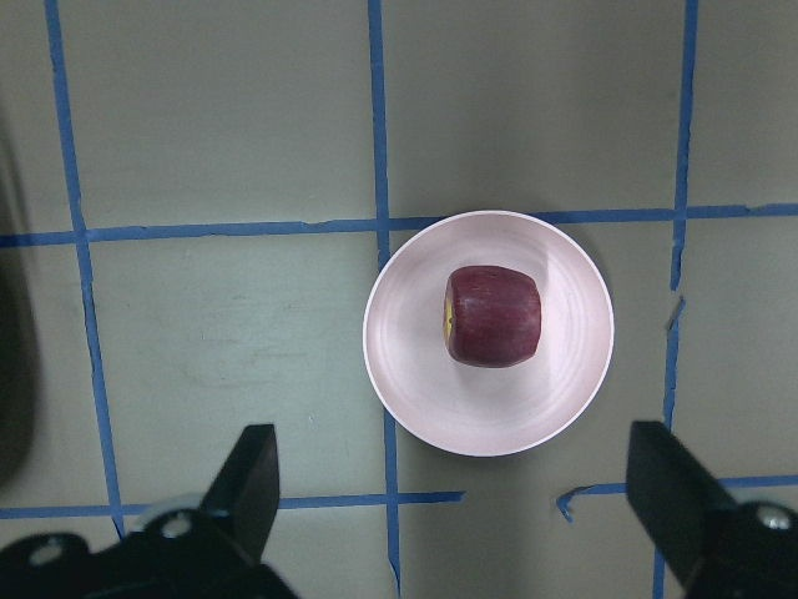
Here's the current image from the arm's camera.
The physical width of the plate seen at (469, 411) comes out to 8 inches.
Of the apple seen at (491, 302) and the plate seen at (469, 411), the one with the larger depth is the plate.
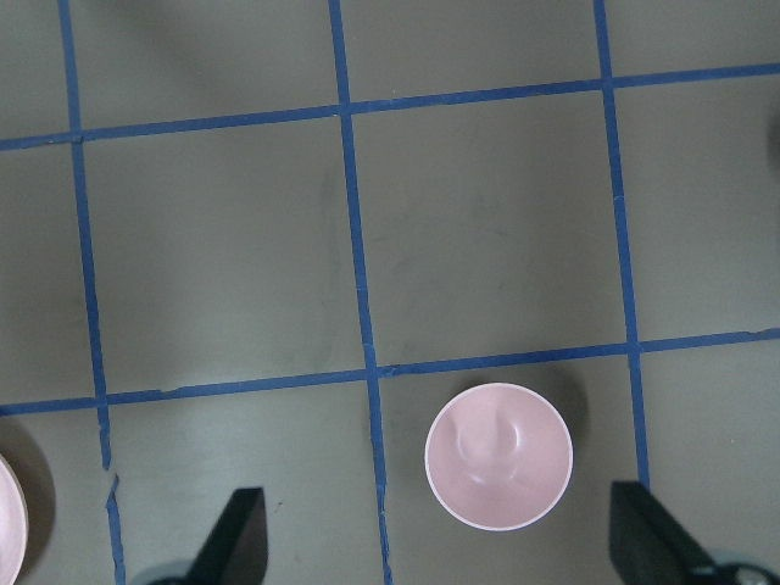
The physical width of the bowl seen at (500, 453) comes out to 5 inches.
